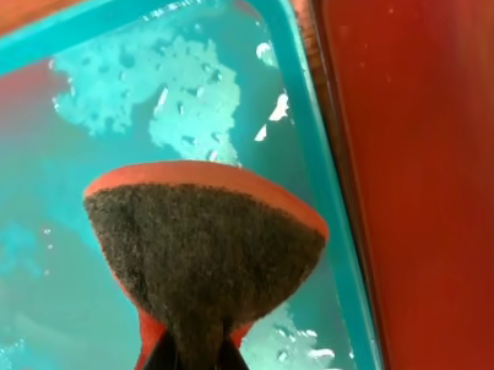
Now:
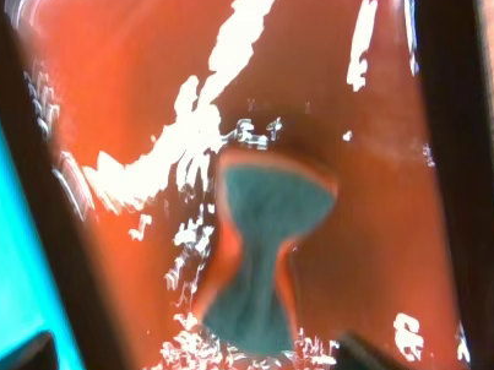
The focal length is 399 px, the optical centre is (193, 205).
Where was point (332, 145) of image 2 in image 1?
out of view
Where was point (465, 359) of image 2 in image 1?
out of view
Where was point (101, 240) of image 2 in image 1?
[375, 212]
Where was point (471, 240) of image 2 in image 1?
out of view
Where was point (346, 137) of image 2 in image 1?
out of view
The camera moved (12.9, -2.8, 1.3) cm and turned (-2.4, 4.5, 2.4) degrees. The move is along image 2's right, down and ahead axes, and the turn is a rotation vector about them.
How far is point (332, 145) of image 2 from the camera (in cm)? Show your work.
Match in image 1: out of view, so can't triangulate
Depth by eye ≈ 18.0 cm
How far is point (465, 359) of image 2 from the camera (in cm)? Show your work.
Match in image 1: out of view, so can't triangulate
Depth by eye ≈ 19.6 cm
